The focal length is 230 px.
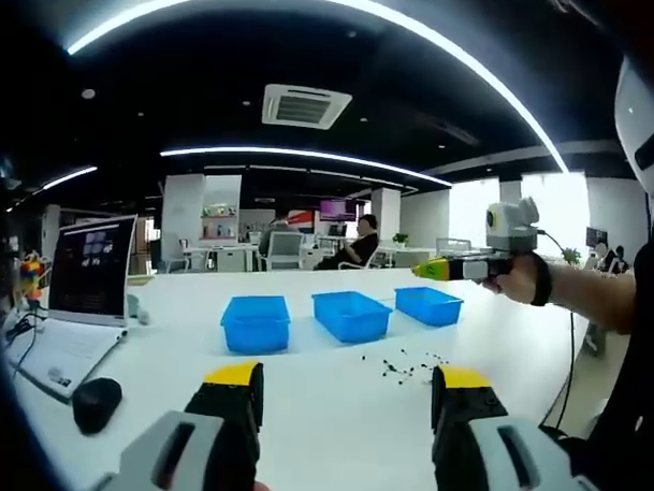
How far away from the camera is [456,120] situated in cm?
238.7

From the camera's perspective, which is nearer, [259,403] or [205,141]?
[259,403]

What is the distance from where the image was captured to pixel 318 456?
138mm

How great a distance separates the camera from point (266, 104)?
2.172m

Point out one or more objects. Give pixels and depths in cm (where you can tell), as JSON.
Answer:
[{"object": "laptop", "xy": [83, 298]}, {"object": "white table", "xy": [315, 416], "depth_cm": 19.6}]

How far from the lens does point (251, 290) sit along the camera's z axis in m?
0.752

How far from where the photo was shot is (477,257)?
234mm

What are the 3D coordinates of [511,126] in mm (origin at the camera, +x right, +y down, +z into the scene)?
(2536, -1786, 2053)

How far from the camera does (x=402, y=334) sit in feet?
1.376

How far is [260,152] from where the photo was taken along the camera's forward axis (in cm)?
383.8

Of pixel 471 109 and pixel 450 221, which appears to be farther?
pixel 450 221

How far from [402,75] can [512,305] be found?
91.23 inches

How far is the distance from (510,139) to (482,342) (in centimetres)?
377.9

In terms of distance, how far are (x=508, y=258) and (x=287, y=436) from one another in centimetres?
32.1

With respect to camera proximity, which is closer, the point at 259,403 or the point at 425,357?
the point at 259,403

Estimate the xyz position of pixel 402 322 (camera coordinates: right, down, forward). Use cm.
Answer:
(17.4, 17.8, 48.2)

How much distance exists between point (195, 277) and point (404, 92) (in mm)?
2654

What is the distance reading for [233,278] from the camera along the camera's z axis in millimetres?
943
